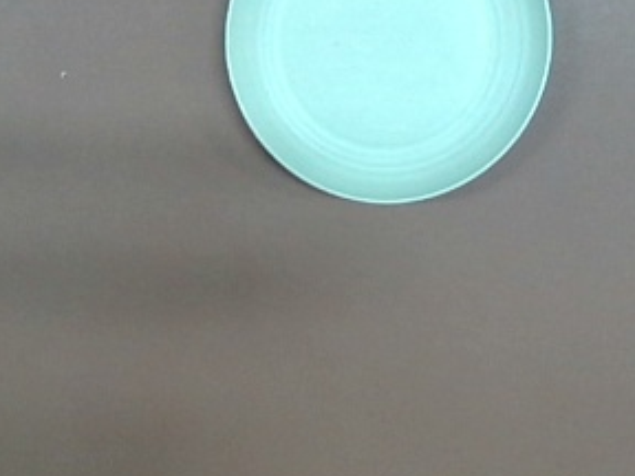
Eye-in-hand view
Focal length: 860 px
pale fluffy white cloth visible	No.
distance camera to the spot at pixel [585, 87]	59.4 cm.
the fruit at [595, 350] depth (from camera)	Fruit not visible.
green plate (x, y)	[389, 38]
